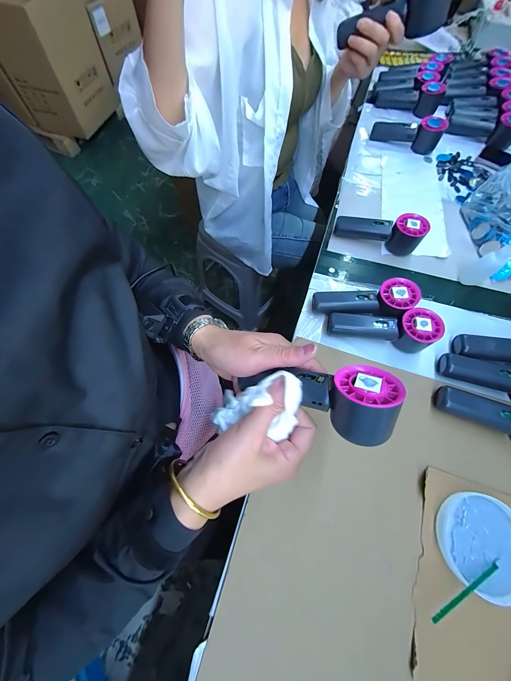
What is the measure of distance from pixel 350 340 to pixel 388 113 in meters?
0.713

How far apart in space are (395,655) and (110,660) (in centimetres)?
94.9

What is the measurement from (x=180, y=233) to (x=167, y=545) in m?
1.559

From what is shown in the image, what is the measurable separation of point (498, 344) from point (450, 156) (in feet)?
1.713

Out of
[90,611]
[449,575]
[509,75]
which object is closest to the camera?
[90,611]

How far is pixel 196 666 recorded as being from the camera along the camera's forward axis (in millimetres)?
249

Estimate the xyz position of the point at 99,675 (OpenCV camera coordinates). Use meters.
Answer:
(-0.453, 0.974, 0.715)

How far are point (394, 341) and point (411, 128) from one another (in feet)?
1.825

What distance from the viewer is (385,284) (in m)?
0.389

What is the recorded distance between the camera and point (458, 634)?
0.369 meters

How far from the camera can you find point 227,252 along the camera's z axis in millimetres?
839

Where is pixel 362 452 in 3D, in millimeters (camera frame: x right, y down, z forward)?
(222, 232, 508)

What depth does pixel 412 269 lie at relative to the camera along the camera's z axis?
46.5cm

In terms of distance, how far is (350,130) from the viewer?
106.5cm

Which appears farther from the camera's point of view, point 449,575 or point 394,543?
point 394,543

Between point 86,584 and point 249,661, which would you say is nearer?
point 86,584

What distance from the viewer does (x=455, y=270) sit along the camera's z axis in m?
0.455

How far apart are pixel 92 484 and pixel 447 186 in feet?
2.676

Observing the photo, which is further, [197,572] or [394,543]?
[197,572]

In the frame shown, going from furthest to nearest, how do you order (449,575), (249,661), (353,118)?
(353,118)
(249,661)
(449,575)

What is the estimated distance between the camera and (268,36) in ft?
1.390

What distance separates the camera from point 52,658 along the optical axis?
7.65 inches

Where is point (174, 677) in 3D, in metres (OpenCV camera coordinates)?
(-0.237, 0.989, 0.723)
